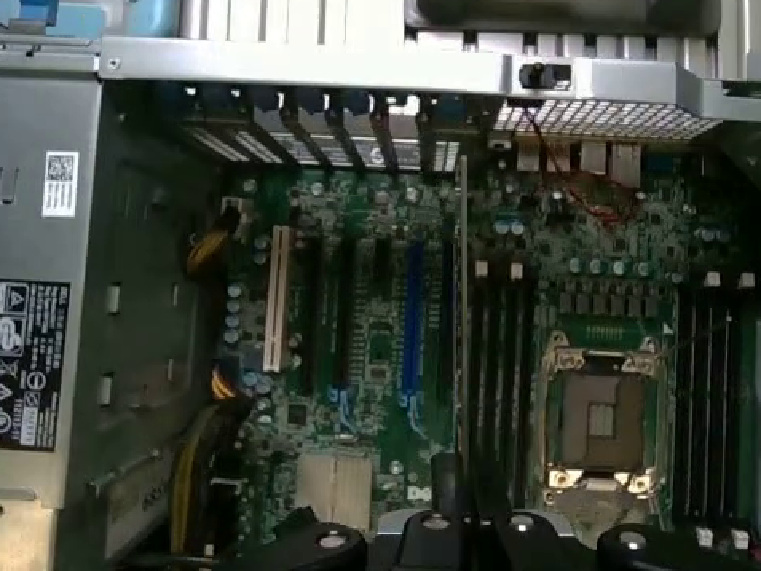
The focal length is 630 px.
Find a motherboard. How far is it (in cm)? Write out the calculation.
Position in the image: (587, 358)
Endpoints: (220, 343), (745, 343)
Span in the image = 745 − 220 = 525 px
True span ≈ 31.9 cm
Depth = focal length × true span / span in the image = 630 × 31.9 / 525 = 38.3 cm
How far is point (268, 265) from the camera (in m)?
0.386
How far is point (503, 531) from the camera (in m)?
0.104
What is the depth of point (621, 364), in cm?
37.8
